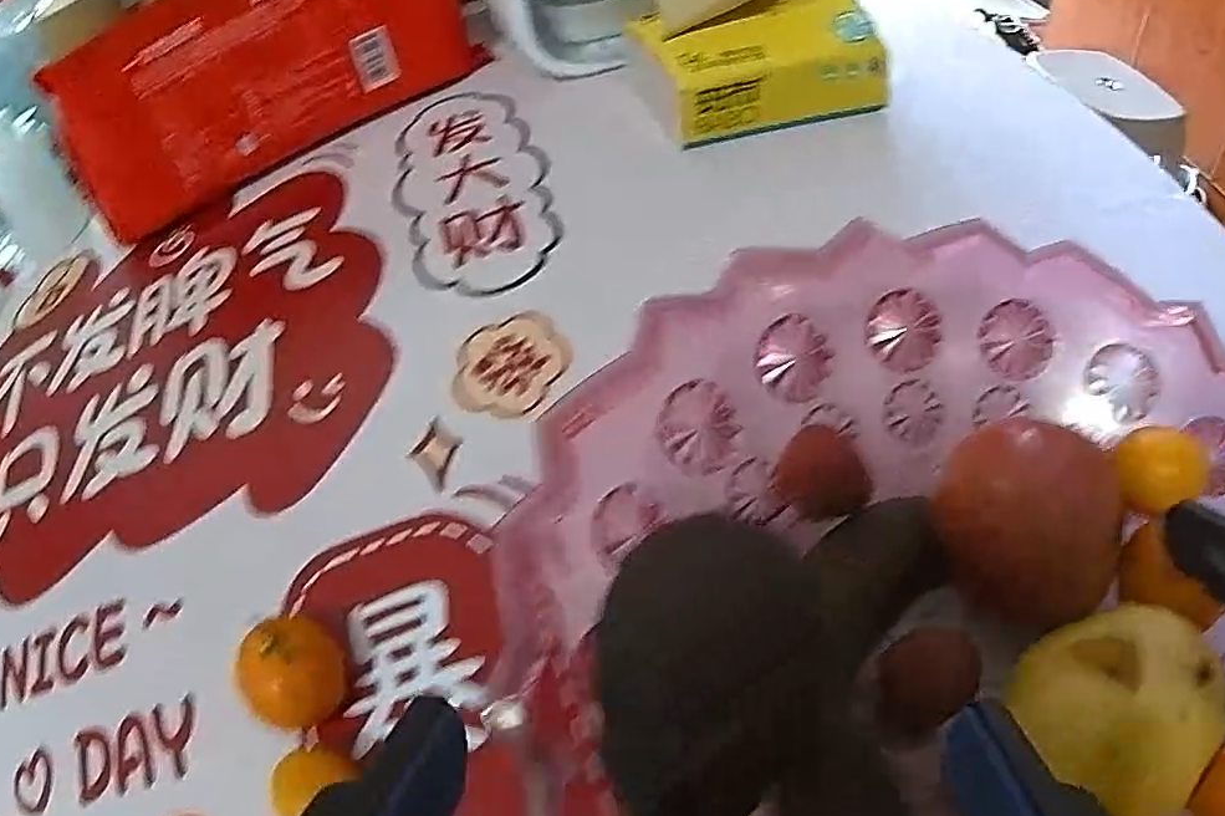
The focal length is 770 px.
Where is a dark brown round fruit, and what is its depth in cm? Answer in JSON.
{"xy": [822, 479], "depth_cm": 23.5}
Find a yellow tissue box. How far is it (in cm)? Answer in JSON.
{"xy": [801, 57], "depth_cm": 36.5}
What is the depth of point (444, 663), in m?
0.249
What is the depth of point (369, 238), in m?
0.371
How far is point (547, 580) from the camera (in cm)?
19.1
